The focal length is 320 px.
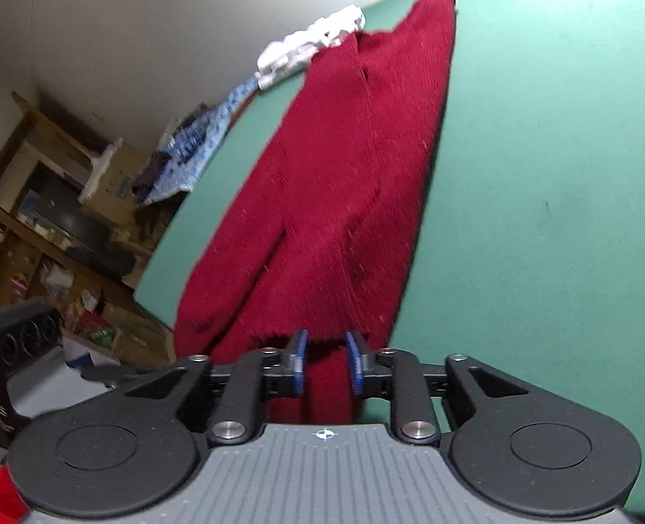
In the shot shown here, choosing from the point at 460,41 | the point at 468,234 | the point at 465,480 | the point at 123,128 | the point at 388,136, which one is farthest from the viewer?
the point at 123,128

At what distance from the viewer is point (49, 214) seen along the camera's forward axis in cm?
211.6

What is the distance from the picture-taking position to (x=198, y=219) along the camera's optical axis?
530mm

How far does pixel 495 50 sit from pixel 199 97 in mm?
1214

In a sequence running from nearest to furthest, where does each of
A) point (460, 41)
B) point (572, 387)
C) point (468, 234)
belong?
1. point (572, 387)
2. point (468, 234)
3. point (460, 41)

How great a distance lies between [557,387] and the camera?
11.9 cm

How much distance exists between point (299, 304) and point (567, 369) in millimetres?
156

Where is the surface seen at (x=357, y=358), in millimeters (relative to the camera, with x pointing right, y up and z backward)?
(11, -31, -101)

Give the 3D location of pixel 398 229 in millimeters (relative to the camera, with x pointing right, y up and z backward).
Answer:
(51, 22, -212)

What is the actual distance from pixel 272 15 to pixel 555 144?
2.839 feet

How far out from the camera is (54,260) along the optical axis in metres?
1.978

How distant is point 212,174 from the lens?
60.6 centimetres

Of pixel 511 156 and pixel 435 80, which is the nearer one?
pixel 511 156

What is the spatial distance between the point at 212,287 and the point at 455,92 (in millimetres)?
312

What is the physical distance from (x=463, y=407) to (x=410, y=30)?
44.8 centimetres

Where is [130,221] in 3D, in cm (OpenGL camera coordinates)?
(-85.0, 17.8, -123.8)

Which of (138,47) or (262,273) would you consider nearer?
(262,273)

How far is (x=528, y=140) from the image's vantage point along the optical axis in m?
0.194

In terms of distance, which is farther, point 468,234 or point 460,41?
point 460,41

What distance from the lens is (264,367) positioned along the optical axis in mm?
89

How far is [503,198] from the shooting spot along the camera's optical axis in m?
0.190

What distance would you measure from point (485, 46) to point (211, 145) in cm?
73.0

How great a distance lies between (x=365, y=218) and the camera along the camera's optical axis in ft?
0.697
